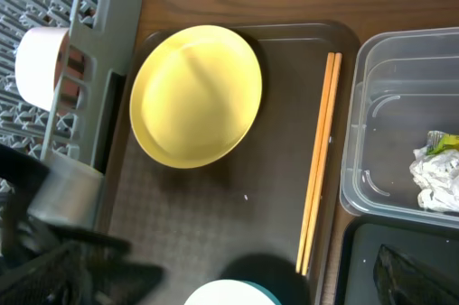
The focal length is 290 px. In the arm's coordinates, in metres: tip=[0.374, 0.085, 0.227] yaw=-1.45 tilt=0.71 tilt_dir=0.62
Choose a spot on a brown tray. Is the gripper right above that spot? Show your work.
Brown tray: at (181, 211)
Where the gripper would land: (311, 231)
Gap right in the image ≈ -0.158 m
Gap up in the image ≈ 0.020 m
Image right, in the arm's axes = (cos(yaw), sin(yaw)) = (cos(-1.45), sin(-1.45)) = (0.121, -0.993)
Image up, in the arm's axes = (-sin(yaw), cos(yaw)) = (0.993, 0.121)
Move = gap right × image right + gap up × image up = -0.158 × (0.121, -0.993) + 0.020 × (0.993, 0.121) = (0.001, 0.159) m
Goal = tip + move = (0.374, 0.085) + (0.001, 0.159) = (0.375, 0.244) m
Distance to move = √(0.001² + 0.159²) = 0.159 m
Lined up (within 0.02 m)? 0.159 ≥ 0.02, so no
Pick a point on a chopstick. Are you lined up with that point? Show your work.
Chopstick: at (333, 59)
Where the gripper would land: (311, 231)
Gap right in the image ≈ 0.032 m
Gap up in the image ≈ 0.186 m
Image right, in the arm's axes = (cos(yaw), sin(yaw)) = (cos(-1.45), sin(-1.45)) = (0.121, -0.993)
Image up, in the arm's axes = (-sin(yaw), cos(yaw)) = (0.993, 0.121)
Move = gap right × image right + gap up × image up = 0.032 × (0.121, -0.993) + 0.186 × (0.993, 0.121) = (0.189, -0.009) m
Goal = tip + move = (0.374, 0.085) + (0.189, -0.009) = (0.563, 0.076) m
Distance to move = √(0.189² + (-0.009)²) = 0.189 m
Lined up (within 0.02 m)? 0.189 ≥ 0.02, so no
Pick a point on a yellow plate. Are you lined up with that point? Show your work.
Yellow plate: at (195, 98)
Where the gripper would land: (311, 231)
Gap right in the image ≈ -0.140 m
Gap up in the image ≈ 0.166 m
Image right, in the arm's axes = (cos(yaw), sin(yaw)) = (cos(-1.45), sin(-1.45)) = (0.121, -0.993)
Image up, in the arm's axes = (-sin(yaw), cos(yaw)) = (0.993, 0.121)
Move = gap right × image right + gap up × image up = -0.140 × (0.121, -0.993) + 0.166 × (0.993, 0.121) = (0.148, 0.159) m
Goal = tip + move = (0.374, 0.085) + (0.148, 0.159) = (0.522, 0.244) m
Distance to move = √(0.148² + 0.159²) = 0.217 m
Lined up (within 0.02 m)? 0.217 ≥ 0.02, so no
